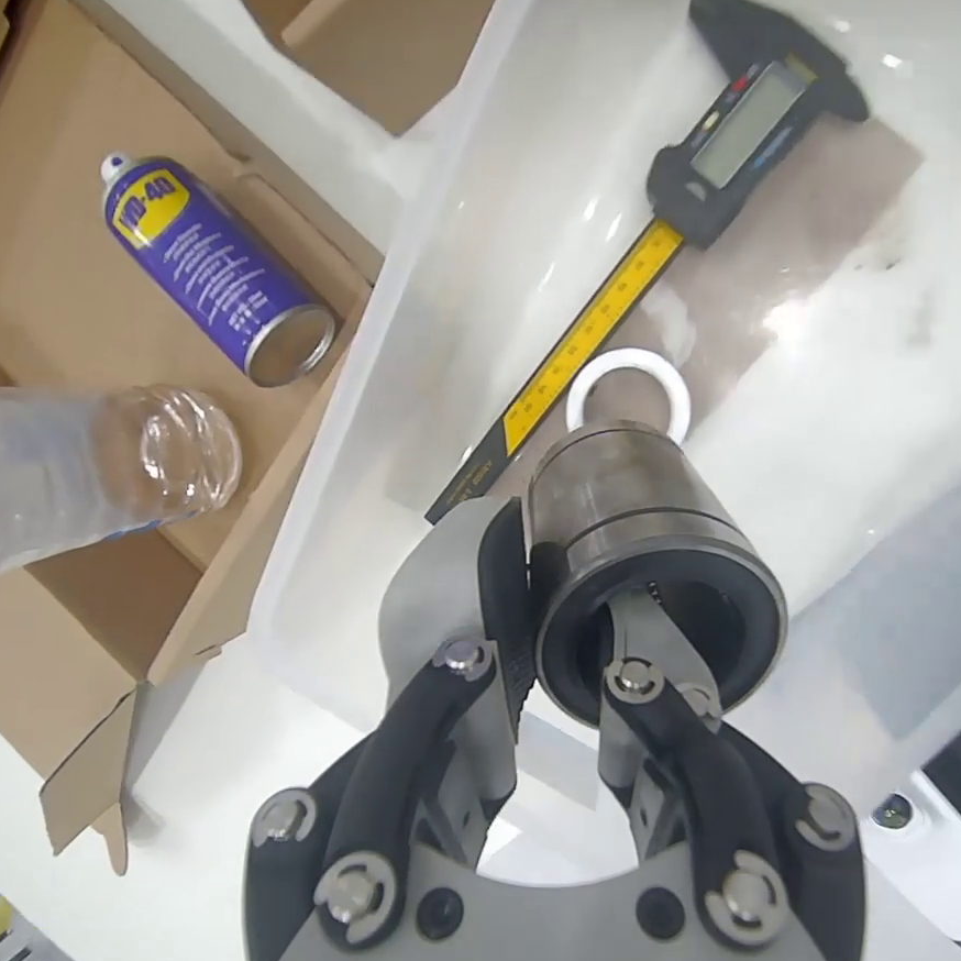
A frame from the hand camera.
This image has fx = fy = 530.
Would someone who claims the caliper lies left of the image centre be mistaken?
yes
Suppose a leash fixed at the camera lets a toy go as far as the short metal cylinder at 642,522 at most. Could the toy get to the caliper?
no
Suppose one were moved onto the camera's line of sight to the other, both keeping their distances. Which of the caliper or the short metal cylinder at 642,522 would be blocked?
the caliper
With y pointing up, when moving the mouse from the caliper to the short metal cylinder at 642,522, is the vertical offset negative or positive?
negative
